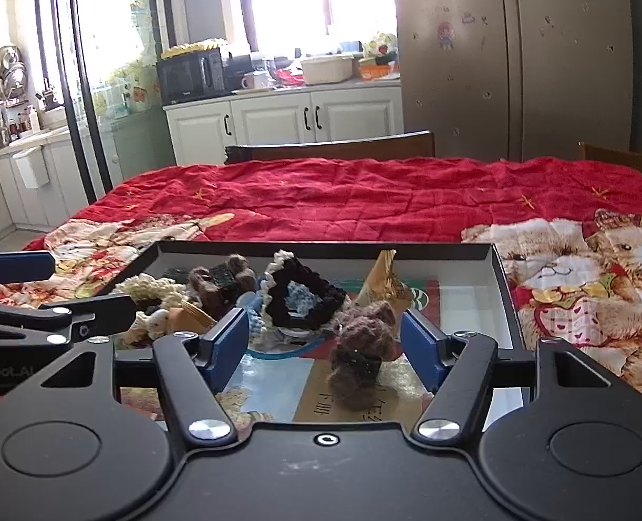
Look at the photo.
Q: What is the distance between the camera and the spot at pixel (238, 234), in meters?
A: 0.460 m or so.
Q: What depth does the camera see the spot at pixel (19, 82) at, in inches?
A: Maybe 105.7 in.
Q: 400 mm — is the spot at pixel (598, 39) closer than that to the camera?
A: No.
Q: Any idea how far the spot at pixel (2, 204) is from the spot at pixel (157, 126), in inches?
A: Best guess: 84.8 in.
